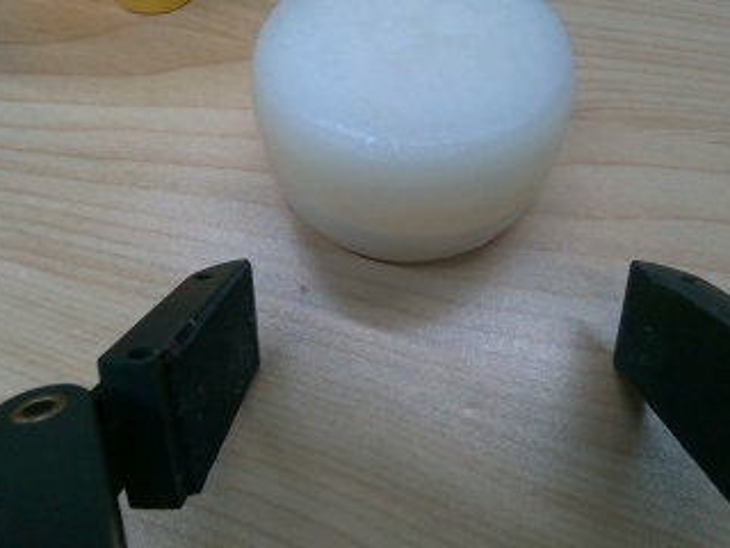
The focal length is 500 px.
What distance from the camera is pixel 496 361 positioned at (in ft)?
0.339

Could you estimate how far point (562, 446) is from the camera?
0.095m

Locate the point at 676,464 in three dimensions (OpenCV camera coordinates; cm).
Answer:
(6.1, 3.7, 9.2)

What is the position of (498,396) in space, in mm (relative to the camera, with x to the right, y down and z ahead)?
(27, 25, 100)

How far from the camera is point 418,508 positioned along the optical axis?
0.301 feet

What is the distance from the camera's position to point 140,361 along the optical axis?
60 millimetres

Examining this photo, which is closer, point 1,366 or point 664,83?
point 1,366

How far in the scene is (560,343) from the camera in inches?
4.10

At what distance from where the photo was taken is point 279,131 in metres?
0.093

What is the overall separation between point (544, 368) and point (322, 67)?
0.074 m

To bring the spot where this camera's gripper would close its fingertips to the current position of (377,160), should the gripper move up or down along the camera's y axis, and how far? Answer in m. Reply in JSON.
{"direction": "up", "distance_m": 0.026}

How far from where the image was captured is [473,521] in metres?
0.090

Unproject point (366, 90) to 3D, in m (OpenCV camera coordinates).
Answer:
(0.000, -0.033, 0.088)

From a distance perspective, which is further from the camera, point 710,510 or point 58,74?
point 58,74

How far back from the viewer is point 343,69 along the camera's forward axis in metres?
0.090

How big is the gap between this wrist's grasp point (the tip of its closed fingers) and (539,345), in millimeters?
24

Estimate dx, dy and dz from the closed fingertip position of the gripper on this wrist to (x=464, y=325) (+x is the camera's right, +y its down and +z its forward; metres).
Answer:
(0.006, 0.005, -0.004)

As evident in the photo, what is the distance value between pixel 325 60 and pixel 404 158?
2.5 centimetres

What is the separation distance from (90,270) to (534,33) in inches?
4.30

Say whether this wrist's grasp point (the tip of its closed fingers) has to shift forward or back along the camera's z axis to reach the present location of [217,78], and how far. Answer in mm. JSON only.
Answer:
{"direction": "forward", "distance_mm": 34}

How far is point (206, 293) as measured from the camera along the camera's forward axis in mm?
78

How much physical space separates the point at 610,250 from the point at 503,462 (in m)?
0.056

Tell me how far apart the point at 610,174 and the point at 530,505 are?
0.271ft

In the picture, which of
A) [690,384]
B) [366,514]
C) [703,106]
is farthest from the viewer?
[703,106]

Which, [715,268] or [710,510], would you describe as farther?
[715,268]

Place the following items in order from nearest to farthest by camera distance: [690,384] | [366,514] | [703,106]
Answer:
[690,384] → [366,514] → [703,106]

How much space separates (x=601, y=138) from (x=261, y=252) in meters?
0.093
